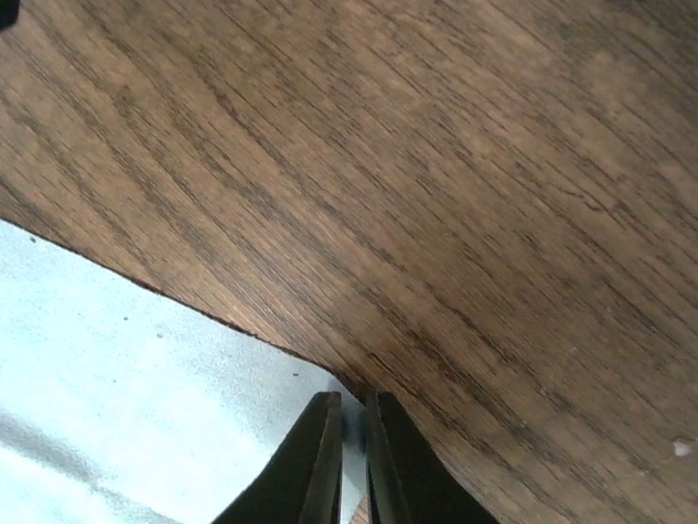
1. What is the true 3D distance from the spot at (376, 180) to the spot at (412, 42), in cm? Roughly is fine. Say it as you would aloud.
three centimetres
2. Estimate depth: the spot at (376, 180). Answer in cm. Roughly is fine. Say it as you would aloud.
nine centimetres
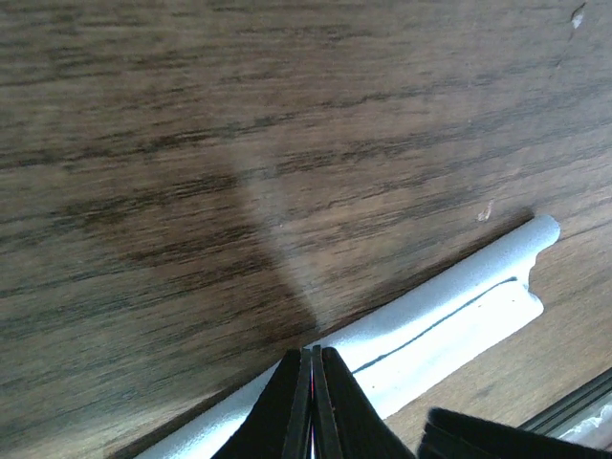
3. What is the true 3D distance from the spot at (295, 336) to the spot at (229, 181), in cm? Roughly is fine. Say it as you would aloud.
five centimetres
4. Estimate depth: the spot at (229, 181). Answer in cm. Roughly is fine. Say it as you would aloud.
six centimetres
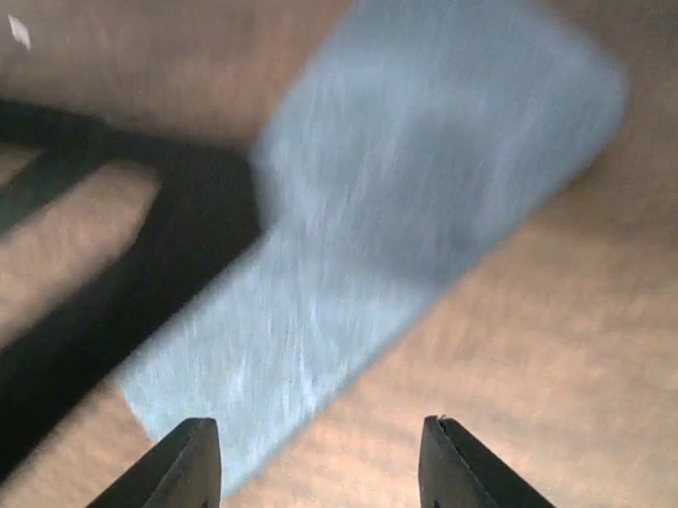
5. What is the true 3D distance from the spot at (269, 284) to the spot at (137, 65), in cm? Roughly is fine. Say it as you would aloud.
ten centimetres
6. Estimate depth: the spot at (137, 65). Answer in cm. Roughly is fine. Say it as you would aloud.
twenty centimetres
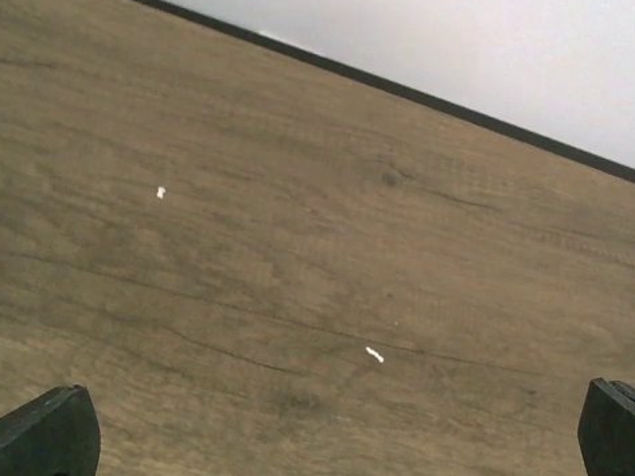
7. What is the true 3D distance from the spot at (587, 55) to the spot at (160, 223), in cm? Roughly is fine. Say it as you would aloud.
thirty-six centimetres
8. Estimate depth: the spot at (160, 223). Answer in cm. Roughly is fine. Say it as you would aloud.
thirty-six centimetres
